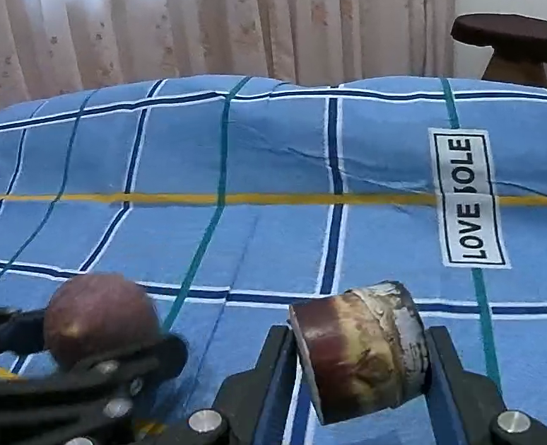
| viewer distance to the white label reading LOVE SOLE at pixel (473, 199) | 0.23 m. |
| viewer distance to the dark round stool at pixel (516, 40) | 1.46 m. |
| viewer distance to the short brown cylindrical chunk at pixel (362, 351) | 0.10 m. |
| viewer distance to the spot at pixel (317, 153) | 0.27 m. |
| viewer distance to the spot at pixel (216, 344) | 0.20 m. |
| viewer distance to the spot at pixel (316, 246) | 0.24 m. |
